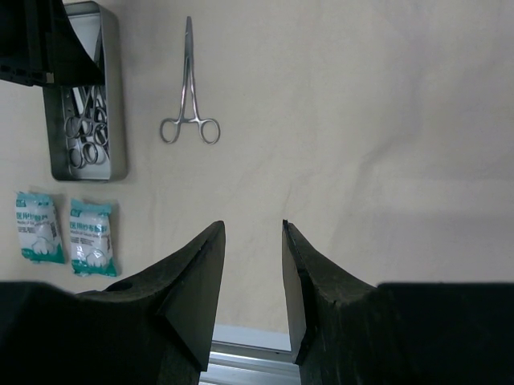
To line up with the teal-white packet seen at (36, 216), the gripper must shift left.
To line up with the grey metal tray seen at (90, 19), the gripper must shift left.
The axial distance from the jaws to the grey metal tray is thirty-one centimetres.
